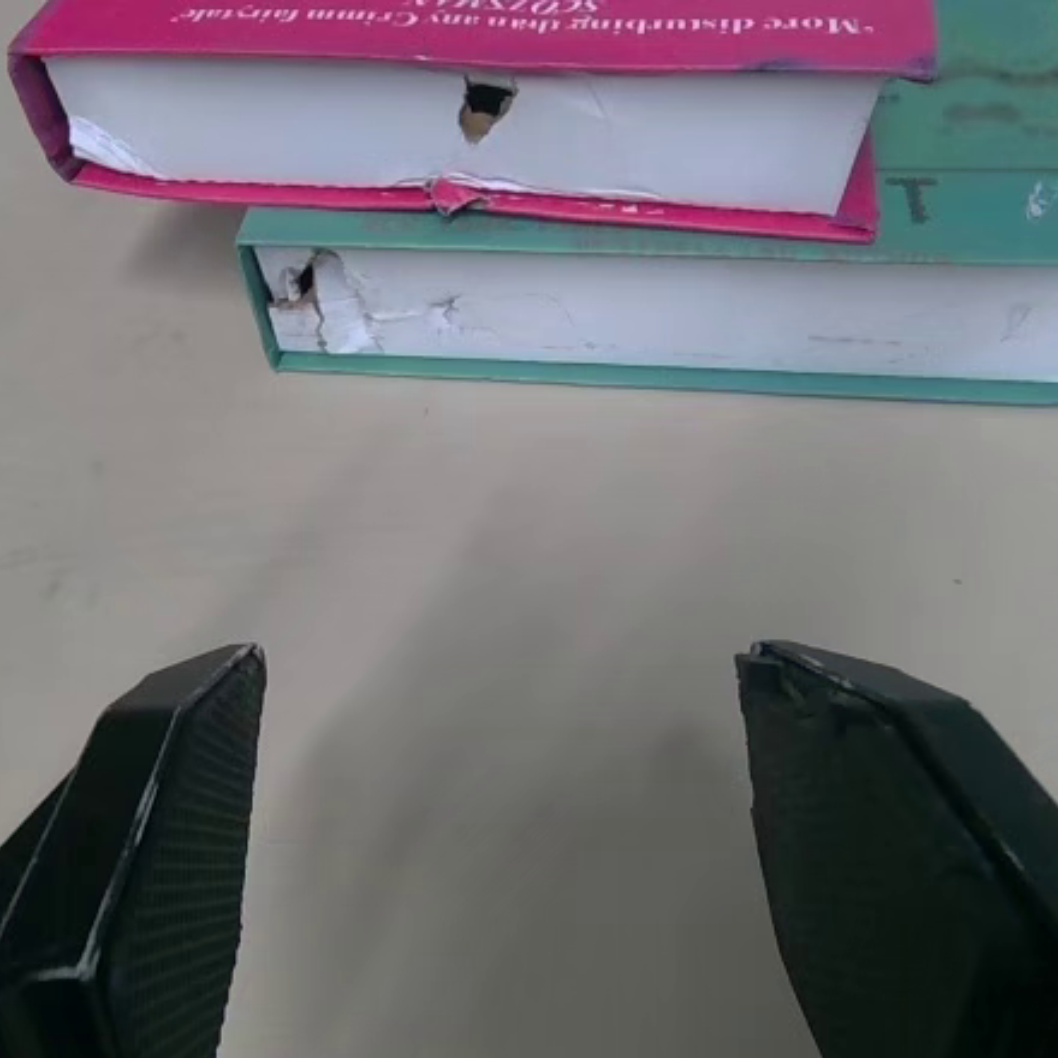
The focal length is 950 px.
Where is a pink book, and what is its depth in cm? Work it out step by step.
Location: (660, 114)
Edge pixels: (30, 120), (866, 120)
Size in the image = 866 − 30 = 836 px
True size ≈ 14.6 cm
Distance = focal length × true size ÷ size in the image = 950 × 14.6 ÷ 836 = 16.6 cm
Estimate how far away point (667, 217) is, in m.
0.16
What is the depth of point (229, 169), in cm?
17.8
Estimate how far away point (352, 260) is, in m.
0.18
